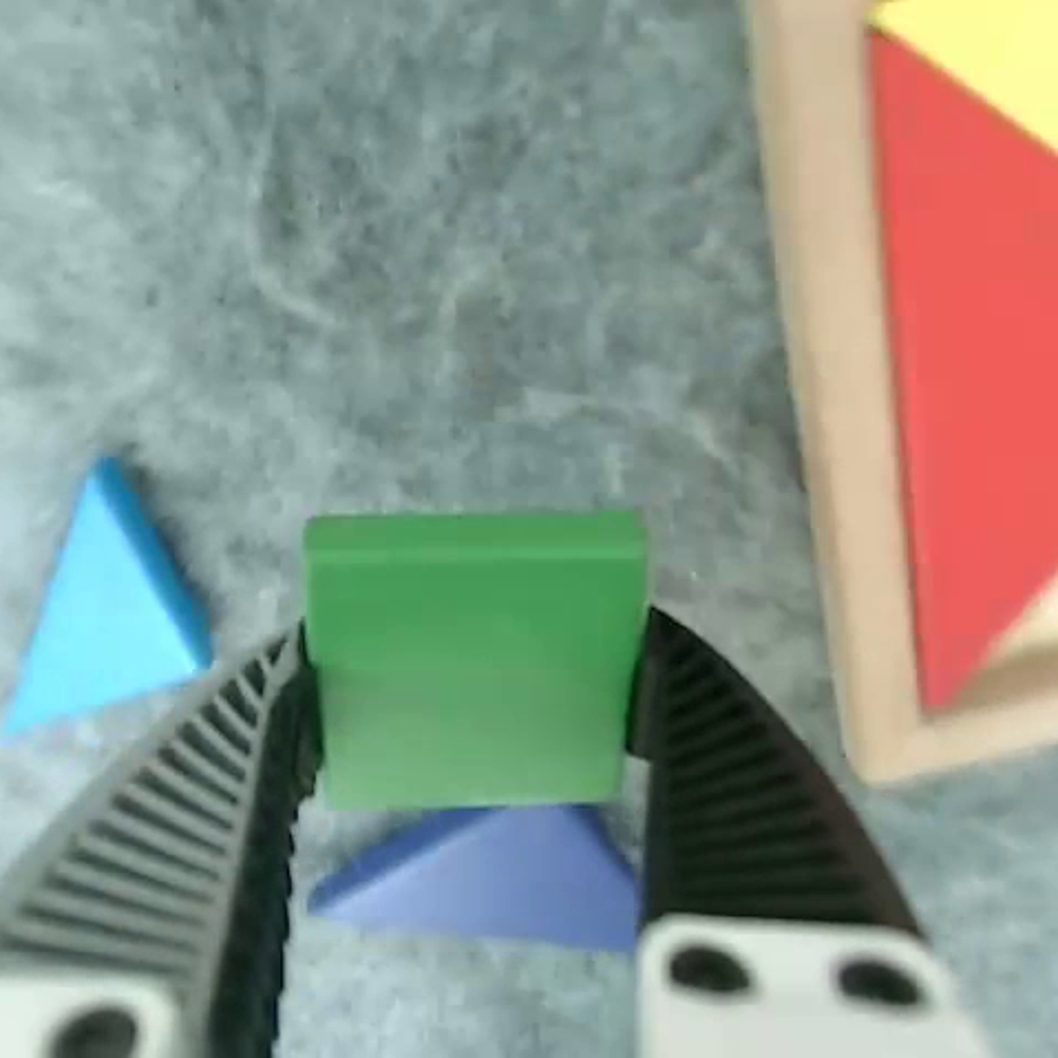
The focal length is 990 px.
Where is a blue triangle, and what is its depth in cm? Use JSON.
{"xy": [120, 632], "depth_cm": 14.0}
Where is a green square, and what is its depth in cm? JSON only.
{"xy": [473, 639], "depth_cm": 11.4}
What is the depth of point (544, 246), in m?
0.125
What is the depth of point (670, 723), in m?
0.104
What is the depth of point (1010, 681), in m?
0.153
